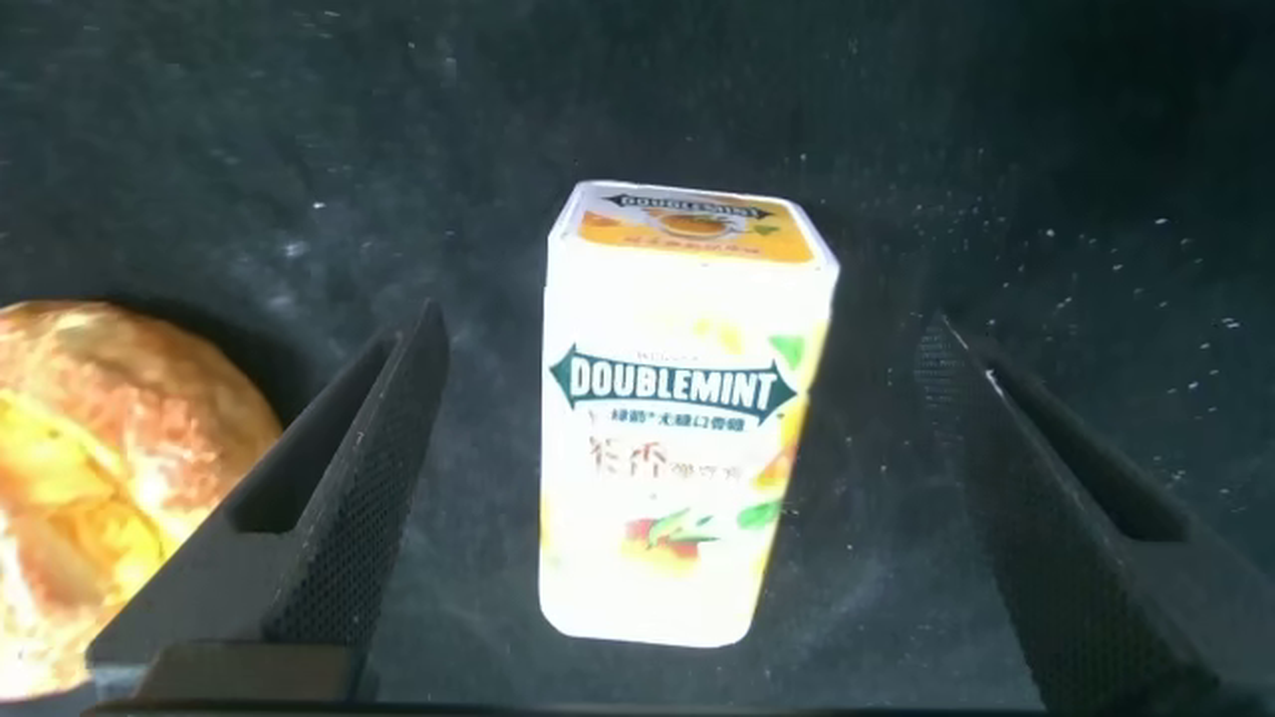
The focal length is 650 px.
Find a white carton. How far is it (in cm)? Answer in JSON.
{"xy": [674, 409], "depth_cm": 9.3}
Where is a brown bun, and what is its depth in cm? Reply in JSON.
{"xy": [110, 469], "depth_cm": 11.7}
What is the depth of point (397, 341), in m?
0.109
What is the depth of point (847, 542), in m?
0.158
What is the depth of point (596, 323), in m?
0.089
